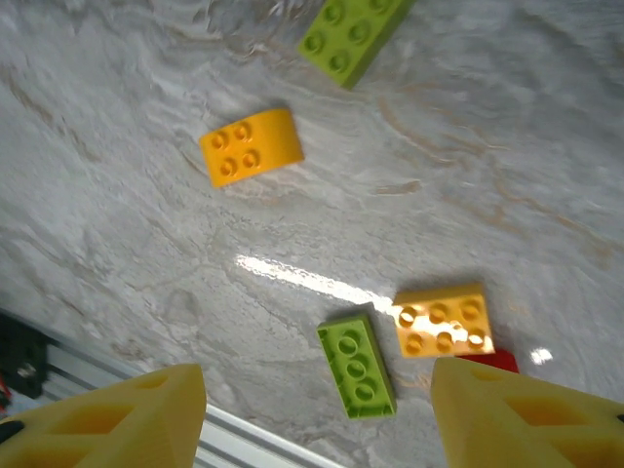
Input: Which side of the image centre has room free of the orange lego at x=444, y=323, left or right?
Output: left
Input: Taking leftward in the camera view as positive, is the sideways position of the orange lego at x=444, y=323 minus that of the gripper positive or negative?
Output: negative
